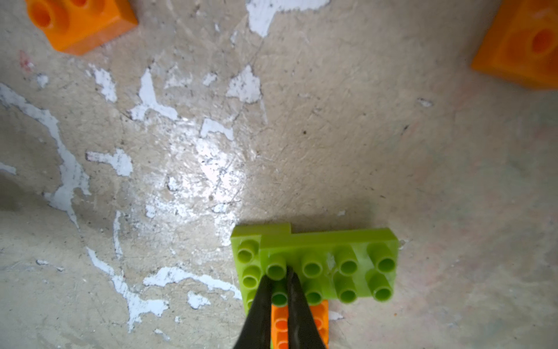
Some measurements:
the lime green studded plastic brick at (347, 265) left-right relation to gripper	right
